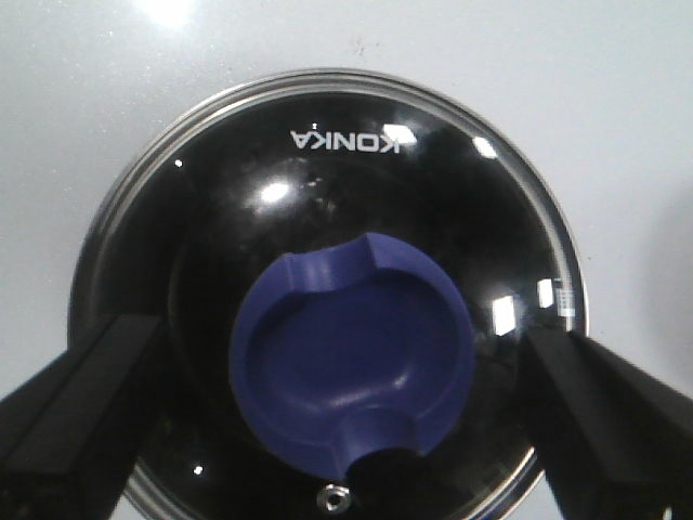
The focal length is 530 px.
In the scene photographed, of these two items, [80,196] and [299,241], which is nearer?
[299,241]

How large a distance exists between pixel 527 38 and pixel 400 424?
0.750 ft

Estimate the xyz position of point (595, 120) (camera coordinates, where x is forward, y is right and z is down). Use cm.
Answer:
(28.4, 13.1, -6.1)

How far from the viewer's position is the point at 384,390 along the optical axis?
0.439ft

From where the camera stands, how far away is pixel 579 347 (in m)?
0.105

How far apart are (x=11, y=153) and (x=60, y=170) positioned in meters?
0.024

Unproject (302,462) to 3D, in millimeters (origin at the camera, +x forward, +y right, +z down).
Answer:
(129, -11, 55)

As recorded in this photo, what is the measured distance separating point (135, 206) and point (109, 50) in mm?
129

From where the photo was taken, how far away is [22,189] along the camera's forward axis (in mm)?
257

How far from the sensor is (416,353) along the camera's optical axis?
0.135 meters

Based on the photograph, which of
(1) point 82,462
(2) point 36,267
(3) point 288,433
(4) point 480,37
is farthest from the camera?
(4) point 480,37

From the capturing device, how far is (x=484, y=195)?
0.604 feet

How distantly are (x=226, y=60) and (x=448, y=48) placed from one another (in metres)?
0.114

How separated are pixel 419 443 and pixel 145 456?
9.8 cm

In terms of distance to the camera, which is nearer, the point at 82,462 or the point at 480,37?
the point at 82,462

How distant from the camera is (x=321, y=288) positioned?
13.3cm

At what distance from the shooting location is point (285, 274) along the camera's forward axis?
0.132 metres

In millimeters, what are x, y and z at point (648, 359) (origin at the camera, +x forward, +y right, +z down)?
(282, 158, 65)

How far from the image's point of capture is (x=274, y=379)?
0.428ft

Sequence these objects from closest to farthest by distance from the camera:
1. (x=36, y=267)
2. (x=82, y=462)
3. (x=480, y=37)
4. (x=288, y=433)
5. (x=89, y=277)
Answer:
(x=82, y=462) → (x=288, y=433) → (x=89, y=277) → (x=36, y=267) → (x=480, y=37)

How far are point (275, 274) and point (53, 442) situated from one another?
64 mm

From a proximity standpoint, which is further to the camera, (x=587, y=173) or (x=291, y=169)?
(x=587, y=173)

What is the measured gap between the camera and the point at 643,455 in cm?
8.2
